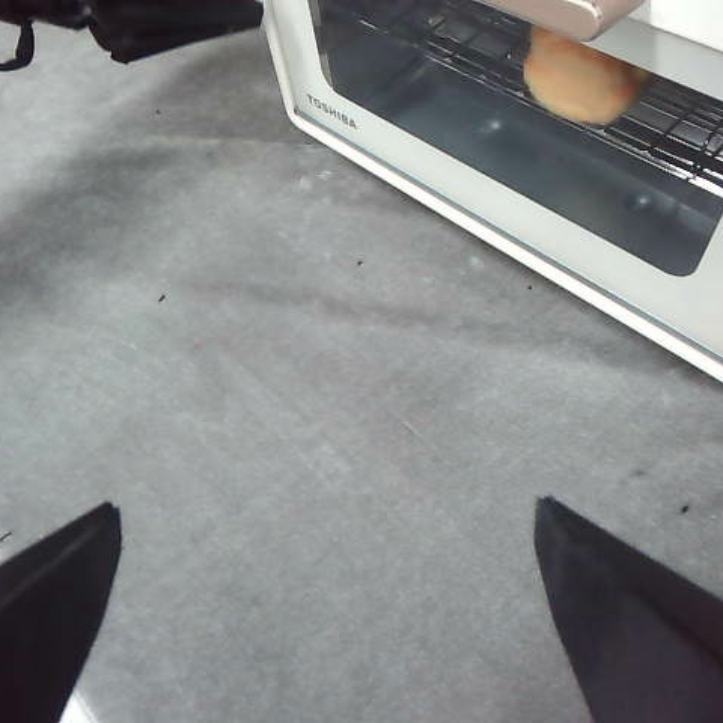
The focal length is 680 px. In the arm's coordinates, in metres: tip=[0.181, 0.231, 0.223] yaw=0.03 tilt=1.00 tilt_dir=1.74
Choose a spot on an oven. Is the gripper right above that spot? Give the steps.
Oven: pixel (654, 210)
Where the gripper would land: (421, 702)
Offset right in the picture ≈ 0.143 m
Offset up in the picture ≈ 0.227 m
Picture right, in the arm's axes = (cos(yaw), sin(yaw)) = (cos(0.03), sin(0.03)) = (1.000, 0.030)
Picture up, in the arm's axes = (-sin(yaw), cos(yaw)) = (-0.030, 1.000)
Move = offset right × picture right + offset up × picture up = 0.143 × (1.000, 0.030) + 0.227 × (-0.030, 1.000) = (0.136, 0.231) m
New position = tip + move = (0.181, 0.231) + (0.136, 0.231) = (0.317, 0.462) m
Length of the move = √(0.136² + 0.231²) = 0.268 m
Lined up (within 0.02 m)? 0.268 ≥ 0.02, so no
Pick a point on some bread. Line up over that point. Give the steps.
Bread: pixel (580, 83)
Where the gripper would land: (421, 702)
Offset right in the picture ≈ 0.092 m
Offset up in the picture ≈ 0.209 m
Picture right, in the arm's axes = (cos(yaw), sin(yaw)) = (cos(0.03), sin(0.03)) = (1.000, 0.030)
Picture up, in the arm's axes = (-sin(yaw), cos(yaw)) = (-0.030, 1.000)
Move = offset right × picture right + offset up × picture up = 0.092 × (1.000, 0.030) + 0.209 × (-0.030, 1.000) = (0.086, 0.212) m
New position = tip + move = (0.181, 0.231) + (0.086, 0.212) = (0.267, 0.443) m
Length of the move = √(0.086² + 0.212²) = 0.229 m
Lined up already (within 0.02 m)? 0.229 ≥ 0.02, so no
